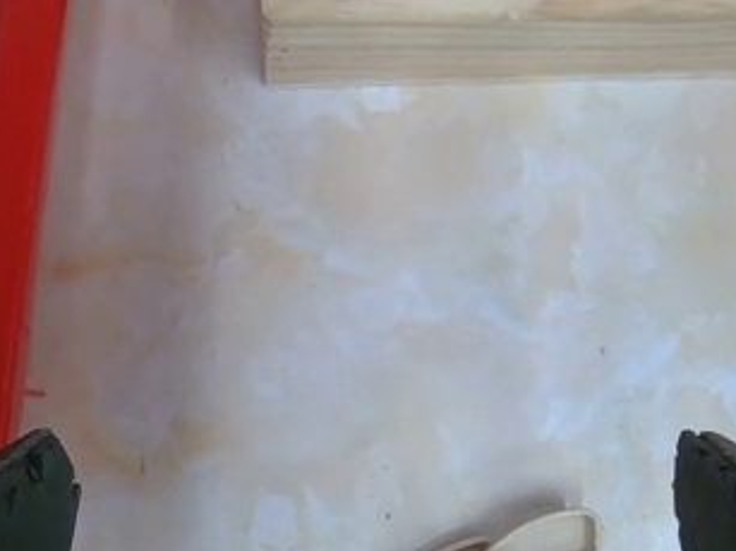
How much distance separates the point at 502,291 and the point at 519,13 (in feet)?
0.271

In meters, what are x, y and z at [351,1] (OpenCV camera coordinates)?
(-0.004, -0.067, 0.257)

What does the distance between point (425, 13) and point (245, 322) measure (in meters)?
0.100

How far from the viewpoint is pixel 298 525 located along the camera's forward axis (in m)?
0.291

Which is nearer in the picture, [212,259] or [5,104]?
[5,104]

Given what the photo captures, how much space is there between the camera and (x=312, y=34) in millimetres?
265

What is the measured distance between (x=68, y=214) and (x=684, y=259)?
0.595 ft

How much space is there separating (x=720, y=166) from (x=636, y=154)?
27mm

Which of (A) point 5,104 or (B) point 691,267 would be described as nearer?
(A) point 5,104

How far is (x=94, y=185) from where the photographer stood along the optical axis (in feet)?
0.977

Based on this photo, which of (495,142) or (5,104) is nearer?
(5,104)

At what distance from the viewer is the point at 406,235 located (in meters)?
0.305

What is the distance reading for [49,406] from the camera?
289mm

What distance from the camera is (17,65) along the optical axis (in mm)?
223

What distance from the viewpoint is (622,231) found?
0.311 meters

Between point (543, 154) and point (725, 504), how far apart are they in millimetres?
195

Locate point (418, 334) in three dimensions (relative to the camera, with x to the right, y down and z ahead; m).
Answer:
(0.015, 0.017, 0.301)

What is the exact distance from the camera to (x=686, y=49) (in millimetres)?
294

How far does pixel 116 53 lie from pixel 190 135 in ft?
0.105

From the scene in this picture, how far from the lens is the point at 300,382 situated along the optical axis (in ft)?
0.972

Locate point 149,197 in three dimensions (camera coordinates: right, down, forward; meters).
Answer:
(-0.062, -0.022, 0.299)
